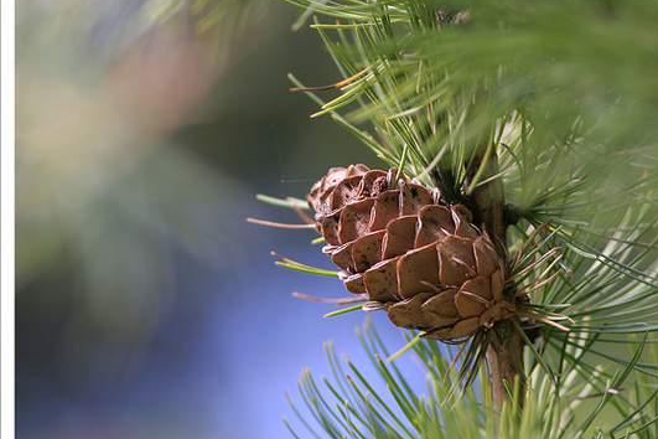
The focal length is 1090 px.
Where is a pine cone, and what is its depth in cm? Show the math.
Location: (412, 253)
Edge pixels: (315, 184), (501, 320)
Span in pixels = √((501 − 315)² + (320 − 184)²) = 230 px
True span ≈ 3.2 cm
Depth = focal length × true span / span in pixels = 1090 × 3.2 / 230 = 15.2 cm
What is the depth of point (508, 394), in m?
0.158
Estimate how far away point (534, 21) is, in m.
0.108
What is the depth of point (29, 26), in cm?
12.4
